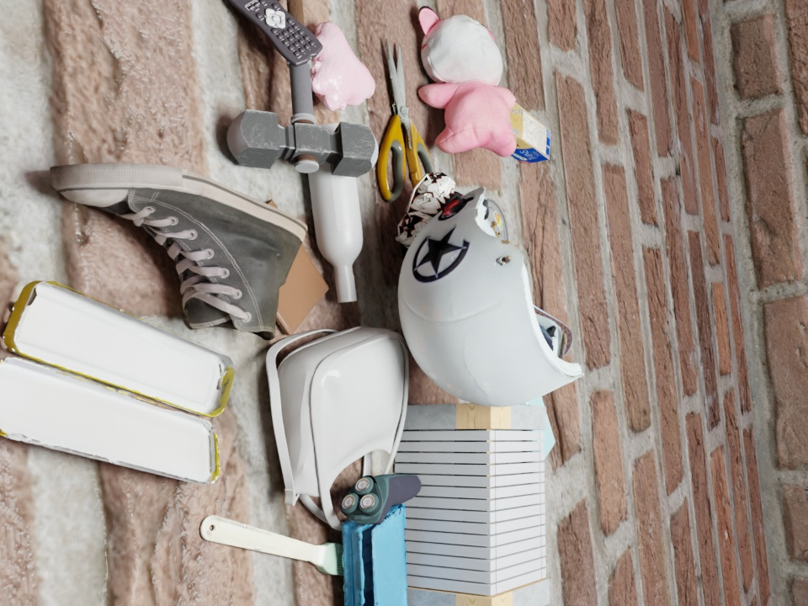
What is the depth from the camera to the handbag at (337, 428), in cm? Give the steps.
Edges: (337, 331), (337, 529)
True size parallel to the image plane ≈ 21.5 cm
Size in pixels = 529 − 331 = 198 px
Focal length ≈ 770 px
Distance from the camera = focal length × true size / size in pixels = 770 × 21.5 / 198 = 83.6 cm
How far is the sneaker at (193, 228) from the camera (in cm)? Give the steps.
Edges: (51, 180), (289, 275)
True size parallel to the image plane ≈ 22.2 cm
Size in pixels = √((289 − 51)² + (275 − 180)²) = 256 px
Distance from the camera = focal length × true size / size in pixels = 770 × 22.2 / 256 = 66.8 cm
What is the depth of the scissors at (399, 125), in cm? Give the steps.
Edges: (394, 44), (394, 200)
True size parallel to the image plane ≈ 20.9 cm
Size in pixels = 200 − 44 = 156 px
Distance from the camera = focal length × true size / size in pixels = 770 × 20.9 / 156 = 103.2 cm
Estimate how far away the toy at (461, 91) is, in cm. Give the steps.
Edges: (465, 15), (465, 152)
True size parallel to the image plane ≈ 19.3 cm
Size in pixels = 152 − 15 = 137 px
Distance from the camera = focal length × true size / size in pixels = 770 × 19.3 / 137 = 108.5 cm
